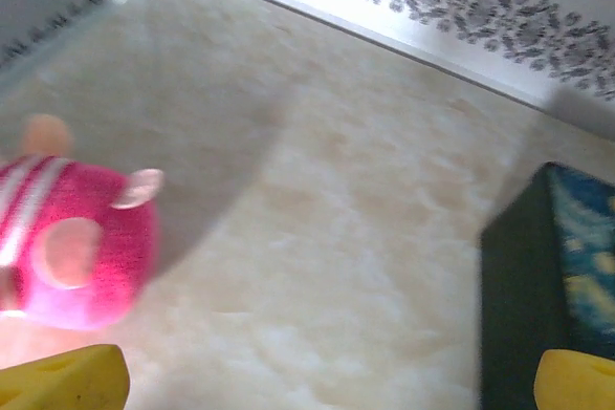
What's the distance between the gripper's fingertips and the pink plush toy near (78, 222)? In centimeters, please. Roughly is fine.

approx. 15 centimeters

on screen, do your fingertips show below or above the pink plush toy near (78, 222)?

below

